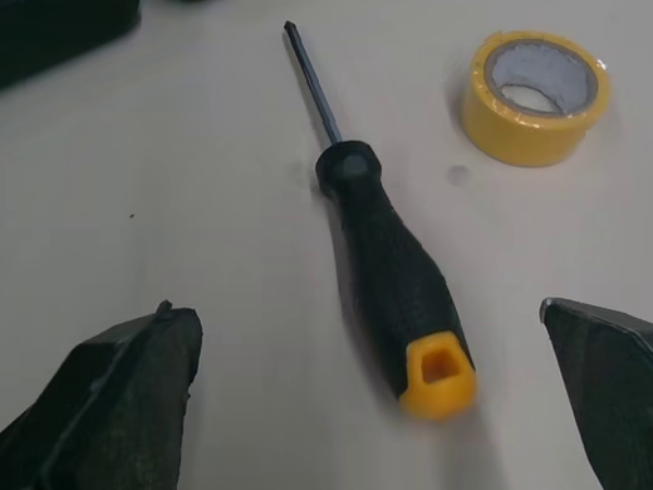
1. Report the point-to-point distance between the point at [350, 352] and the yellow tape roll seen at [538, 94]. In mm, please. Answer in JSON.
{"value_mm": 116}
2. What is the Euclidean distance between the point at [293, 424] and the point at [497, 408] (mm)? Answer in JSON.
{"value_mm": 54}
3. Could you estimate how far the yellow tape roll seen at [538, 94] is from the camera (mm)? Answer in JSON.
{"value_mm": 176}
4. Work out how far the point at [518, 233] is from the camera's viewpoint. In mm, please. Answer in JSON.
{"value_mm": 155}
